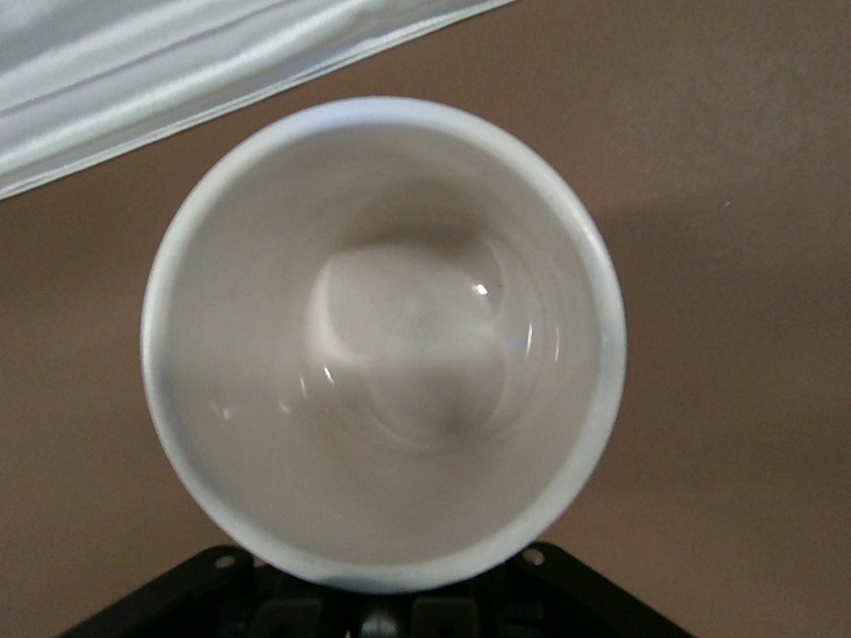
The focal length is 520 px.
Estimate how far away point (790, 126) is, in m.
0.21
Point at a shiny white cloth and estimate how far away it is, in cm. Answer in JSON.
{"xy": [104, 76], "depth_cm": 24.8}
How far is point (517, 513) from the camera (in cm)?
10.6
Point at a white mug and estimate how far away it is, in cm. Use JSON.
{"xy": [386, 335], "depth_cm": 19.2}
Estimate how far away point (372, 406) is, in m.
0.19
